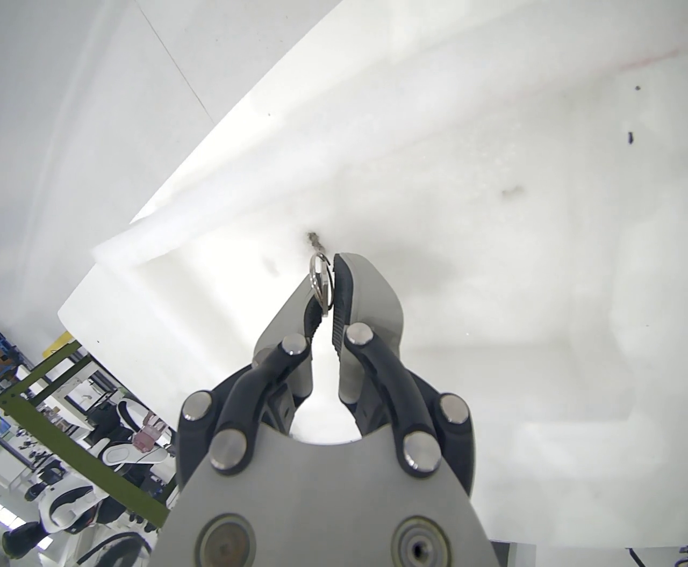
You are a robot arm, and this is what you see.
1. In this picture, how far from the camera is point (88, 30)? A rough figure will do.
741mm or so.
2. Say the depth of point (55, 197). A rough figure will do.
It's about 1295mm away.
3. What's the extra depth of point (155, 409) beyond point (215, 398)? A rough figure will do.
That's about 460mm.
4. Depth comparison between point (435, 271) and point (76, 247): which is farther?
I'd go with point (76, 247).
5. Tell me the distance between the camera and point (165, 34). A rough figure will do.
About 678mm from the camera.
6. I want to know how far point (215, 398) is from point (435, 271). A rough figure will do.
I'd say 119mm.
7. Find the distance between point (76, 247) and point (88, 30). A rough figure will do.
Looks like 1212mm.
